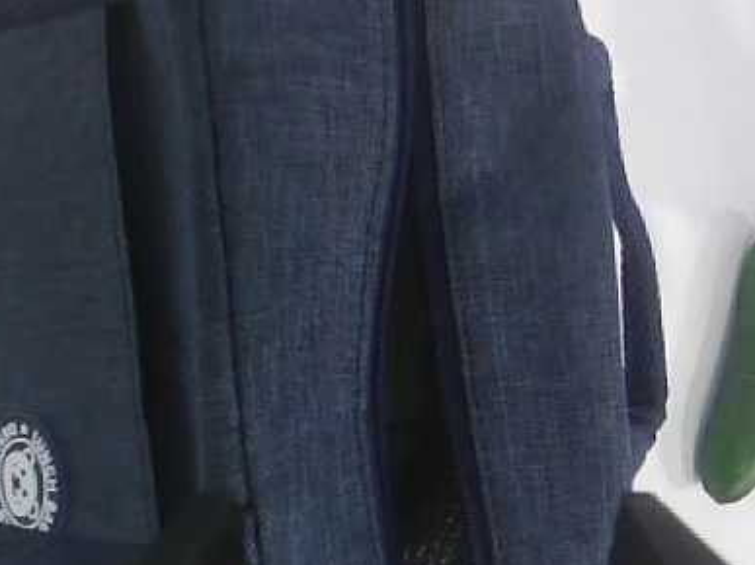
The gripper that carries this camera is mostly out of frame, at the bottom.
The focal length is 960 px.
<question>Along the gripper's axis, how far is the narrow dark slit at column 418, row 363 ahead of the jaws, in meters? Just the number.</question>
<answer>0.109</answer>
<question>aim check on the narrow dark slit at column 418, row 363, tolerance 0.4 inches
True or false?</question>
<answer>False.</answer>
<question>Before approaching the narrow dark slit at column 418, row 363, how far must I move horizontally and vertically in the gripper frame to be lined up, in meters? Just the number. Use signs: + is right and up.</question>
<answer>-0.002, -0.022</answer>
